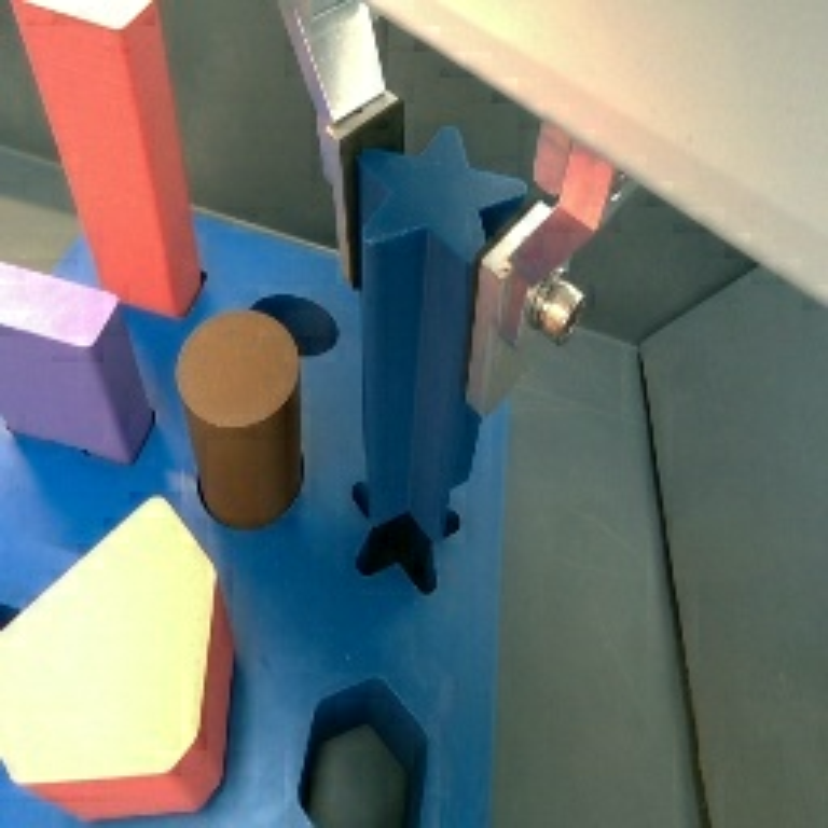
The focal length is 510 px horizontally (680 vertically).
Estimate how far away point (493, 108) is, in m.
0.30
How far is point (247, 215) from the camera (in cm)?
35.9
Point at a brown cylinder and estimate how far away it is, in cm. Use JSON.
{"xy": [237, 376], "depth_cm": 16.8}
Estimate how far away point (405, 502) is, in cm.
18.5
